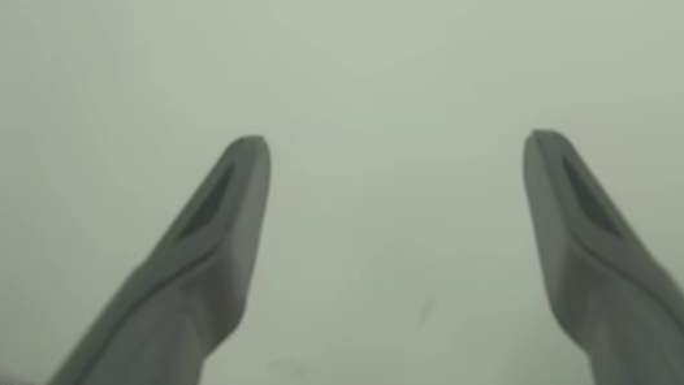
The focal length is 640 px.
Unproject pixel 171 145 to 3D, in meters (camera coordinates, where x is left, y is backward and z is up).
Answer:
(0.196, -0.749, 0.056)

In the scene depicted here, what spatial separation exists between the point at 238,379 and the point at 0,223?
1.218 ft

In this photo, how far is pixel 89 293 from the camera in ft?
2.848

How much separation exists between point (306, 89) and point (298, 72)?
0.019m

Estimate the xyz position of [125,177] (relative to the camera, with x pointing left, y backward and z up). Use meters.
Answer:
(0.258, -0.782, 0.019)

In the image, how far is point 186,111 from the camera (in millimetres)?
726

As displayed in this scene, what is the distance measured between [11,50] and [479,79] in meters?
0.529

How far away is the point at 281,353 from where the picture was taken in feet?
2.757

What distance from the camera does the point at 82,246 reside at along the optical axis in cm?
83.9

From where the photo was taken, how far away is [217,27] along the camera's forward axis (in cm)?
67.7

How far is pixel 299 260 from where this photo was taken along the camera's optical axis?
77.5 cm

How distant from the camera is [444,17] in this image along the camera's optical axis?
24.27 inches

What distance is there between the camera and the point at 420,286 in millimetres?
753

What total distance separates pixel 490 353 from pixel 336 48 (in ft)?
1.327

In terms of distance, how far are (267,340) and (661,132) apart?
0.525m

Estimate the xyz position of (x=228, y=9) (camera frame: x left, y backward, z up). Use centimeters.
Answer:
(11.6, -66.6, 18.9)

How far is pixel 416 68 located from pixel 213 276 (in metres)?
0.580

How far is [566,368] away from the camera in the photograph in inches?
29.81
